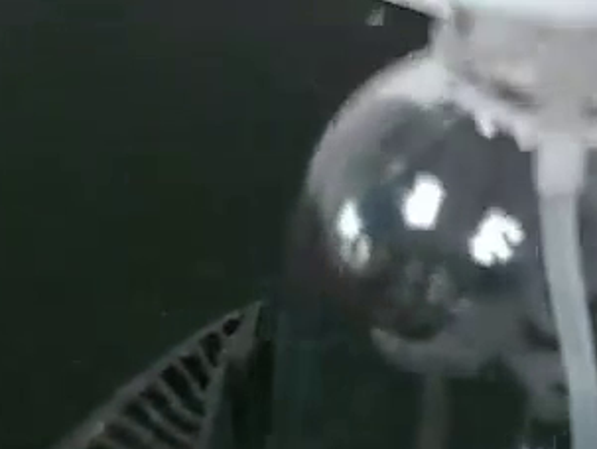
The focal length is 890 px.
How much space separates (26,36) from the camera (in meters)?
0.34

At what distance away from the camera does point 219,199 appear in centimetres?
25.7

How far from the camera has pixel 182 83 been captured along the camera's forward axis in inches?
12.46

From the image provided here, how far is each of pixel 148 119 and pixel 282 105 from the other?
0.05m

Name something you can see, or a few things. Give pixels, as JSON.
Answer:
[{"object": "bottle", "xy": [499, 300]}]

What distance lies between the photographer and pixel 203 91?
313 millimetres

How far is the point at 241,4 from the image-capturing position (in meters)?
0.38

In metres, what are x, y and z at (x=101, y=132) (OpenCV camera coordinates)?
(-0.061, -0.029, 0.283)

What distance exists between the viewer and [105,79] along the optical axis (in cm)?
31.4

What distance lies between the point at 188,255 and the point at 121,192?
3.5cm

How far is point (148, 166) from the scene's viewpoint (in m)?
0.27

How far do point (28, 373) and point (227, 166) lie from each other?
0.10 meters

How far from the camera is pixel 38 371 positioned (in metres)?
0.20

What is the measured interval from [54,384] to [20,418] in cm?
1.0

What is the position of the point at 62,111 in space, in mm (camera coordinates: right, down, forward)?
(-76, -37, 293)
